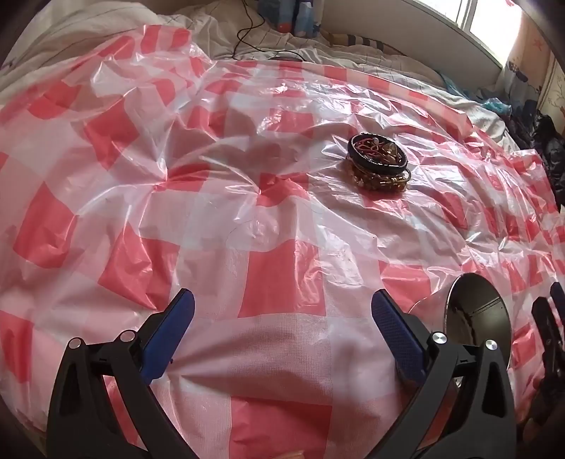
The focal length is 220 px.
depth gap the spot at pixel column 304, row 87 vs the spot at pixel column 380, row 291	255 mm
the spot at pixel column 337, row 413/the spot at pixel column 157, row 107 closer to camera	the spot at pixel column 337, row 413
the spot at pixel column 319, row 398/the spot at pixel column 434, row 279 closer to camera	the spot at pixel column 319, row 398
the spot at pixel column 239, row 80 z-depth	399 mm
Euclidean distance the spot at pixel column 319, row 398 to the spot at pixel column 239, row 80	538 mm
